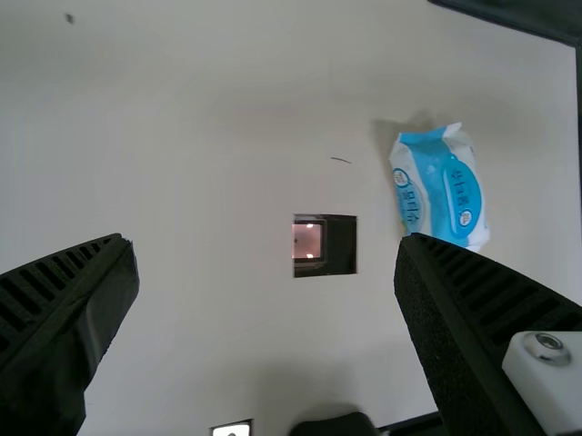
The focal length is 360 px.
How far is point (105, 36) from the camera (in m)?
0.29
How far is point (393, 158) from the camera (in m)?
0.38
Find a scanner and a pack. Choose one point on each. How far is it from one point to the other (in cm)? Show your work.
Scanner: pixel (317, 245), depth ≈ 35.0 cm
Pack: pixel (446, 191), depth ≈ 33.9 cm
Difference in the image plane ≈ 13.3 cm
Depth difference = 35.0 − 33.9 = 1.1 cm
Total distance = √(difference in the image plane² + depth difference²) = √(13.3² + 1.1²) = 13.3 cm
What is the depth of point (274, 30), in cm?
34.1
